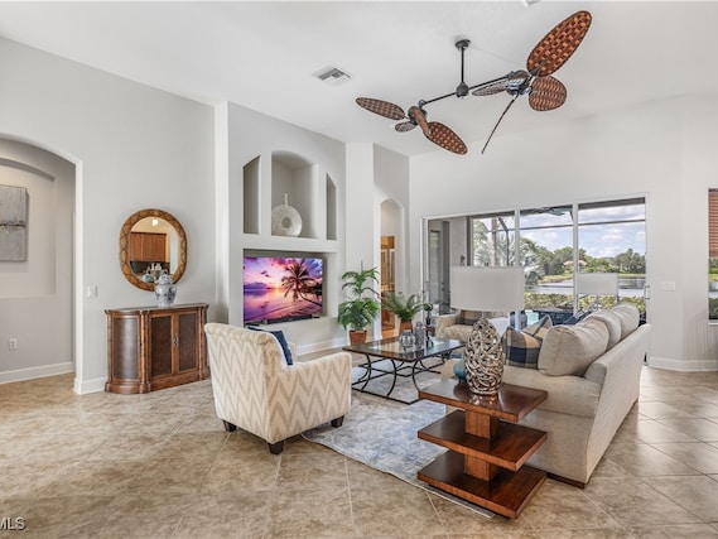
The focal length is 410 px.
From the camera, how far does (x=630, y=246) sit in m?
5.61

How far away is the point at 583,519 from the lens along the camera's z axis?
2.09 metres

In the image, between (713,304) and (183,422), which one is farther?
(713,304)

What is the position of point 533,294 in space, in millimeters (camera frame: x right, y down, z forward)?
(2667, 387, 6447)

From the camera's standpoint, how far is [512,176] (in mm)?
6553

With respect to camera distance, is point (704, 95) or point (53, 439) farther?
point (704, 95)

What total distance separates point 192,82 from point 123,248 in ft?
6.52

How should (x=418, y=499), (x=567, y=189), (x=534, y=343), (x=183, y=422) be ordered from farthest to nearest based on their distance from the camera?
(x=567, y=189)
(x=183, y=422)
(x=534, y=343)
(x=418, y=499)

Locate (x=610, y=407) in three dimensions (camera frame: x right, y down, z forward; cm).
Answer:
(156, 85, 263)

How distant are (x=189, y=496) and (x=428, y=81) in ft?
14.6

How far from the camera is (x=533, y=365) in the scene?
2.61m

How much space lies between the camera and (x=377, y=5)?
3.29 metres

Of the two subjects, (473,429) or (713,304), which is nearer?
(473,429)

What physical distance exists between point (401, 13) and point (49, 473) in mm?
4154

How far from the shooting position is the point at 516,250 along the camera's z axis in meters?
6.59

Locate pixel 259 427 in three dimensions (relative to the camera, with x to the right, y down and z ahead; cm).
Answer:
(-68, 107, 276)

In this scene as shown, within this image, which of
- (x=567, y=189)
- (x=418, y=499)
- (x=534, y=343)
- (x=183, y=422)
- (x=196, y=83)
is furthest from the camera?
(x=567, y=189)

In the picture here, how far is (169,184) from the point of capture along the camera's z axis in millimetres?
4776

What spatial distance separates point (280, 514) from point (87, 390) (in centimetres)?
309

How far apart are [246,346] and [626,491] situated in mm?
2382

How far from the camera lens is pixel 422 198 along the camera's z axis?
7650mm

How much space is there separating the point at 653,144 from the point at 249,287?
5.48 m

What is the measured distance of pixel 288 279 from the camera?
600 cm
